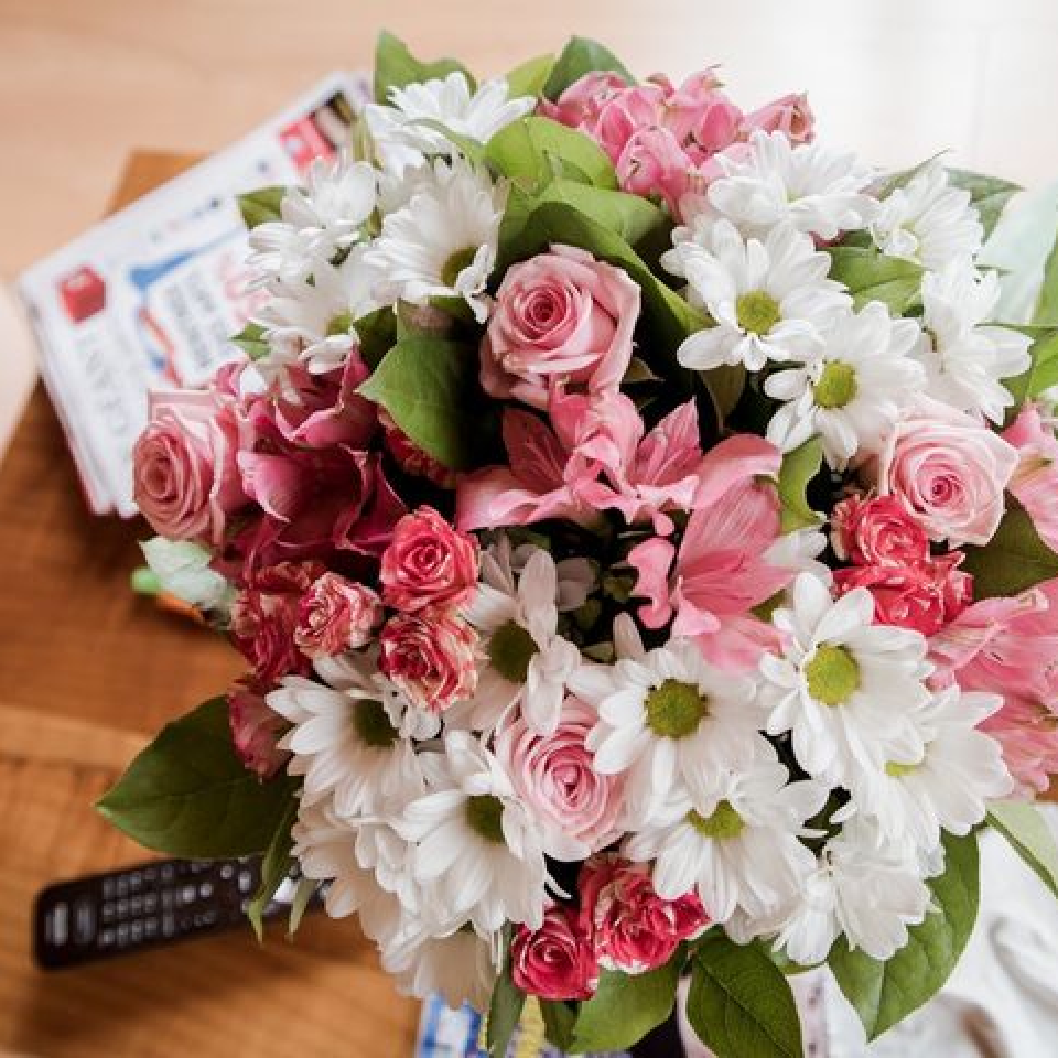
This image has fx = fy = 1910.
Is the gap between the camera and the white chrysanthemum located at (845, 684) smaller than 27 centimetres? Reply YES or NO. NO.
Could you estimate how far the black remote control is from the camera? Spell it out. Ninety-seven centimetres.
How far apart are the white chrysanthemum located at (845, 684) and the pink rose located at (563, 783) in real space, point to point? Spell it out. Nine centimetres.
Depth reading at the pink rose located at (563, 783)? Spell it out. Sixty centimetres.
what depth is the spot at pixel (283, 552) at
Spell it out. Sixty-six centimetres.
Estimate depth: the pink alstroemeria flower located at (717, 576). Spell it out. Sixty-one centimetres.
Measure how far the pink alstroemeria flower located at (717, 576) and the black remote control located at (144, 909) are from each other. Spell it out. Forty-eight centimetres.
